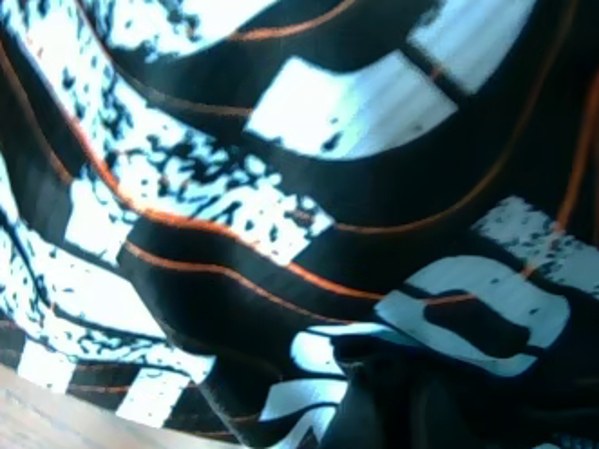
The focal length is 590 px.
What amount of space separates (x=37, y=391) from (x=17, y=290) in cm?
8.5

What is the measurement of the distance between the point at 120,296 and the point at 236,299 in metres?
0.02

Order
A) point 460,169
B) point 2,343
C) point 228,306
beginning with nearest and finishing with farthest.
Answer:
point 460,169 → point 228,306 → point 2,343

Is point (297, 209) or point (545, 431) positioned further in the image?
point (545, 431)

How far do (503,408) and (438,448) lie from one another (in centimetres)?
3.2

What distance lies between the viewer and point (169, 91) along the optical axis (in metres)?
0.06

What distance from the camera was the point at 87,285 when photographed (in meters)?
0.09

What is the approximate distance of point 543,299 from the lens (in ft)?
0.26

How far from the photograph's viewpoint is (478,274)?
7.5cm

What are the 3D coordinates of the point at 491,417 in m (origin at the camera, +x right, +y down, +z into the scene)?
(0.032, 0.032, 0.094)

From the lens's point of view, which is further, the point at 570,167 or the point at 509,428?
the point at 509,428

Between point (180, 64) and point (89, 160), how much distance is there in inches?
0.78

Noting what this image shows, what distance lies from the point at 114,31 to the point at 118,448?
146 mm

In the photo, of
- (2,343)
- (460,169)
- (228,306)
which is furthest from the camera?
(2,343)

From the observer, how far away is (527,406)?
0.306 ft

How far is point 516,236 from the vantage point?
70mm

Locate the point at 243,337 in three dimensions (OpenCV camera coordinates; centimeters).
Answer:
(-0.8, 1.7, 9.0)

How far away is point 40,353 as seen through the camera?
0.11 m

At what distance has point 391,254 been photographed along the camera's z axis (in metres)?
0.07

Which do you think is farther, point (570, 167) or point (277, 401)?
point (277, 401)

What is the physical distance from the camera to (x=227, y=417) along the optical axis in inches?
4.08

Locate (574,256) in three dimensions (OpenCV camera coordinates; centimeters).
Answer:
(3.6, 0.4, 7.3)
